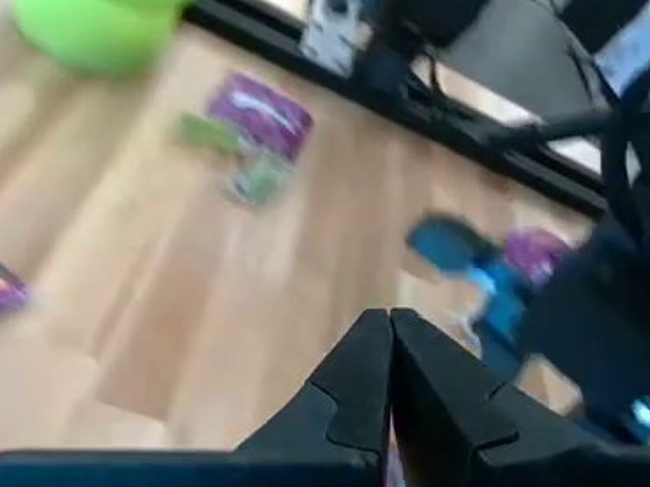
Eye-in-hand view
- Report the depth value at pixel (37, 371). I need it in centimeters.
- Looks like 28.4 cm.
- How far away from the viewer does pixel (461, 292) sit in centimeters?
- It's about 46.0 cm away.
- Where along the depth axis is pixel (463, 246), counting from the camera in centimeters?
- Pixel (463, 246) sits about 25.6 cm away.
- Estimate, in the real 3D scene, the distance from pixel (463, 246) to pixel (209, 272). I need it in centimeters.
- About 17.6 cm apart.
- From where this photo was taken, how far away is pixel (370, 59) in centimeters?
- It's roughly 55.2 cm from the lens.
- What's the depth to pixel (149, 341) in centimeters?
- Roughly 31.9 cm.
